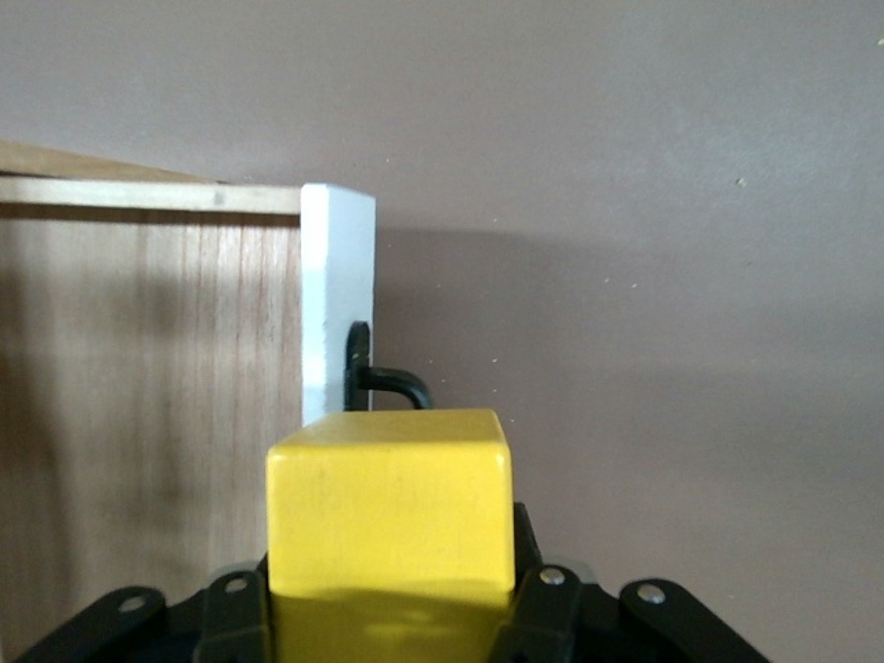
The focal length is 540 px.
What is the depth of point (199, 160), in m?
0.371
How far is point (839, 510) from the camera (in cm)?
36.1
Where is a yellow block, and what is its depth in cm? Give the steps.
Location: (391, 503)
Opposite edges: (269, 540), (511, 535)
Size in the image = sqrt((511 - 269)**2 + (540 - 535)**2) = 242 px
Actual size ~ 4.9 cm
Depth = focal length * actual size / size in the image = 540 * 4.9 / 242 = 10.9 cm
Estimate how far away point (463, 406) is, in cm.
37.9
